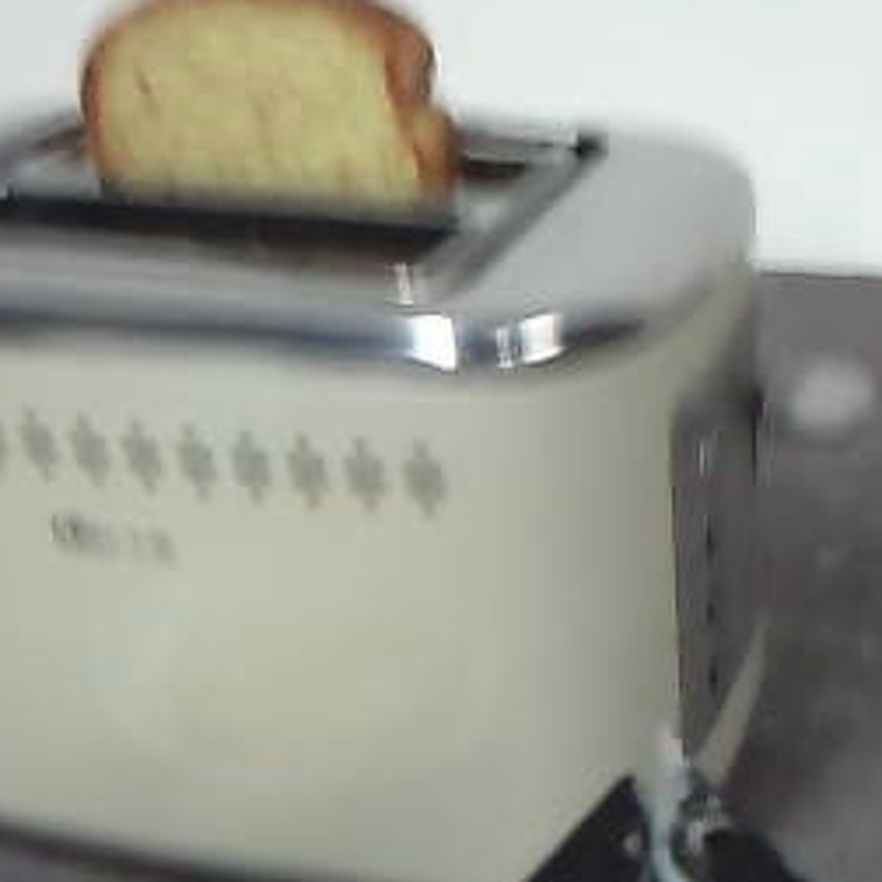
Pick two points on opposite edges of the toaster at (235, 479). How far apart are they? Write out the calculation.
Real size ≈ 17.4 cm
Edge pixels: (226, 868), (242, 199)
Size in the image = √((242 − 226)² + (868 − 199)²) = 669 px
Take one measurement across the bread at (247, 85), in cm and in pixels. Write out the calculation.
Real size ≈ 9.1 cm
Edge pixels: (86, 77), (428, 95)
Size in the image = √((428 − 86)² + (95 − 77)²) = 342 px
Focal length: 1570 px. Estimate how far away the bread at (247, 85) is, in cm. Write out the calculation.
Depth = focal length × real size / size in the image = 1570 × 9.1 / 342 = 41.8 cm
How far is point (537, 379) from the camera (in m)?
0.329
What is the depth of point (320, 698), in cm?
37.8
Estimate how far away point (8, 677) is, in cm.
40.6
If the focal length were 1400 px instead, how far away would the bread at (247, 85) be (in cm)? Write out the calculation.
Depth = focal length × real size / size in the image = 1400 × 9.1 / 342 = 37.3 cm
